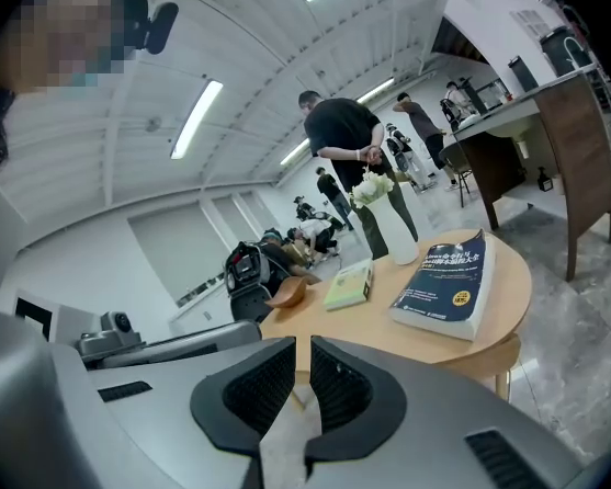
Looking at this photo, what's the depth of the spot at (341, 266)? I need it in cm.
229.4 cm.
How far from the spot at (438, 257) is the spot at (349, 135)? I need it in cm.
99.0 cm.
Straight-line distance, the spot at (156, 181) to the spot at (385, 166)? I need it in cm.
335.8 cm.
